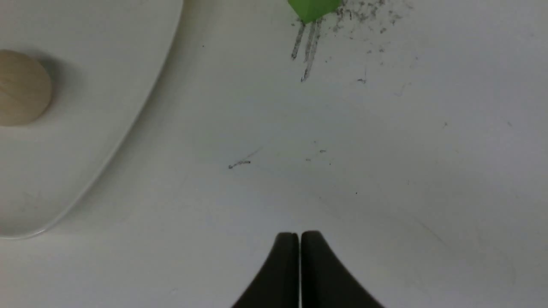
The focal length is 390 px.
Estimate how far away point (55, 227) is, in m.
0.259
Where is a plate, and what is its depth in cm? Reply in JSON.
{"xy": [97, 41], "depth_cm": 30.4}
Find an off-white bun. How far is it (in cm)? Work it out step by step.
Pixel: (25, 81)
Opposite edges: (25, 54), (25, 123)
Size in the image = 123 - 54 = 69 px
Actual size ≈ 4.7 cm
Distance from the camera = focal length * actual size / size in the image = 390 * 4.7 / 69 = 26.6 cm
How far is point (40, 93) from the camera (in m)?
0.265
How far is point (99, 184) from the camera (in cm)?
27.0
